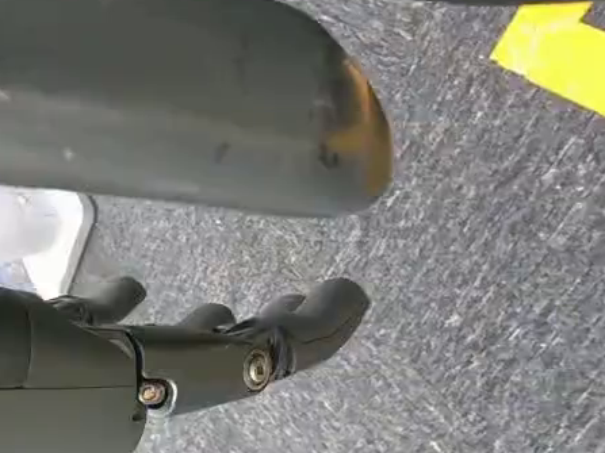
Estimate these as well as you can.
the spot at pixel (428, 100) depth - 0.548 m
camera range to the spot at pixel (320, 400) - 0.618 m
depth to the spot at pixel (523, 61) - 0.494 m
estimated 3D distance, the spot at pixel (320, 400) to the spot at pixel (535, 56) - 0.374 m
